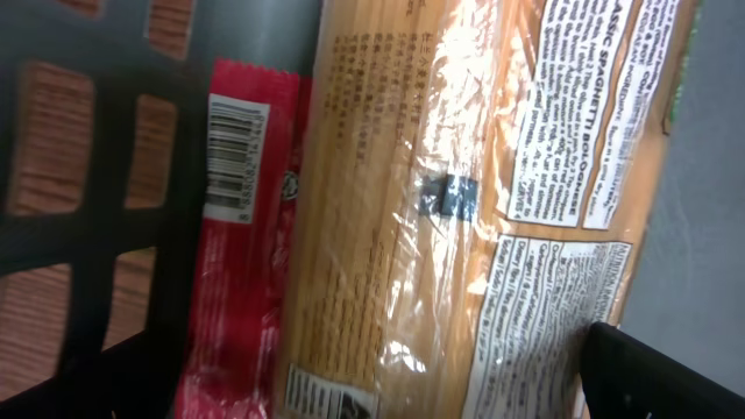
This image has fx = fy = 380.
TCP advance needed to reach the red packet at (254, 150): 3.1 cm
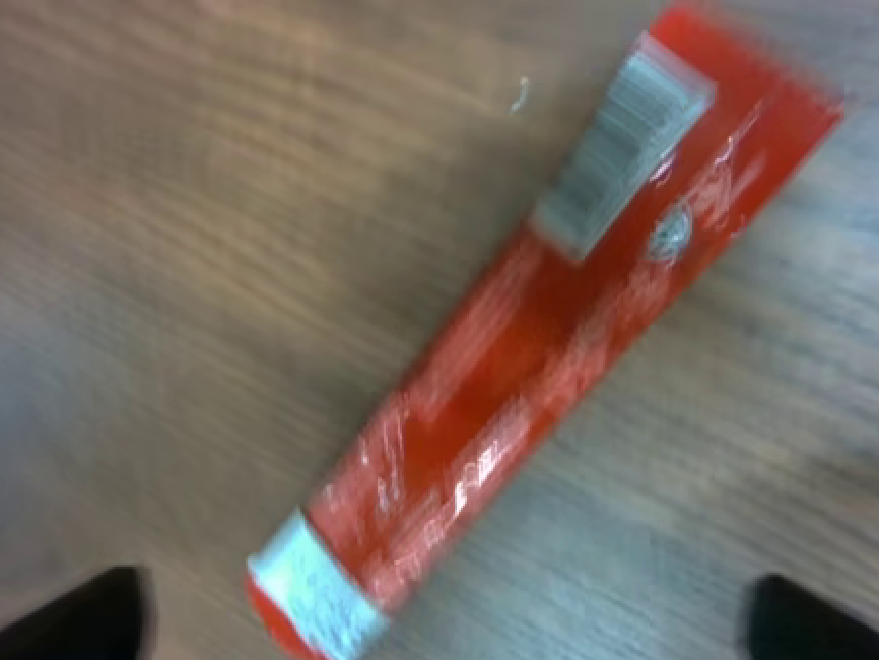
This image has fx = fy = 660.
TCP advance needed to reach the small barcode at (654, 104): 4.1 cm
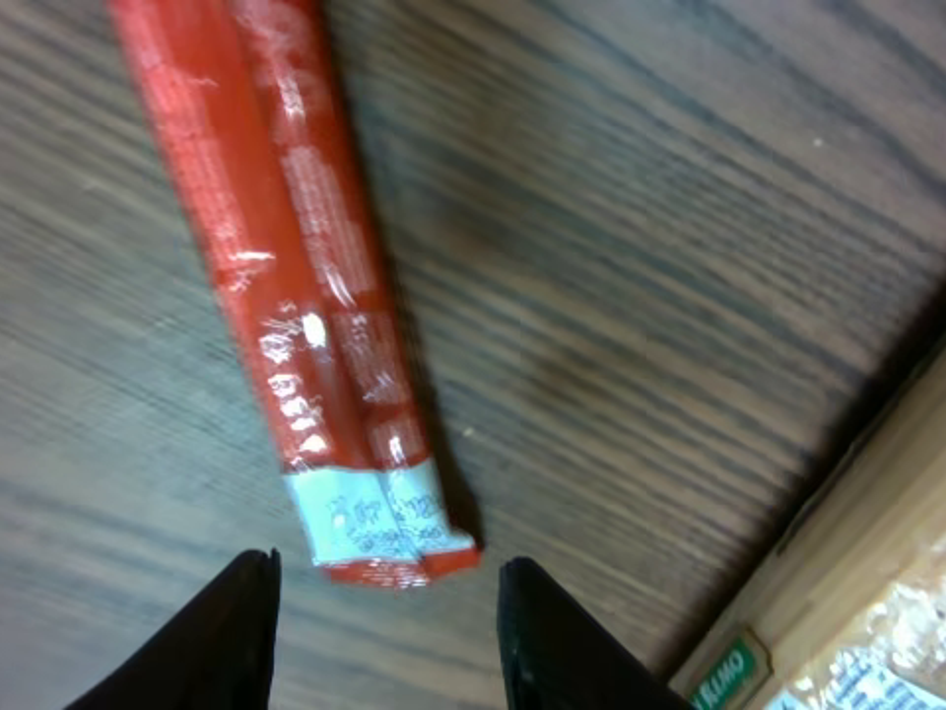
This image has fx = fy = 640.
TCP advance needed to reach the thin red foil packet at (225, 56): 2.5 cm
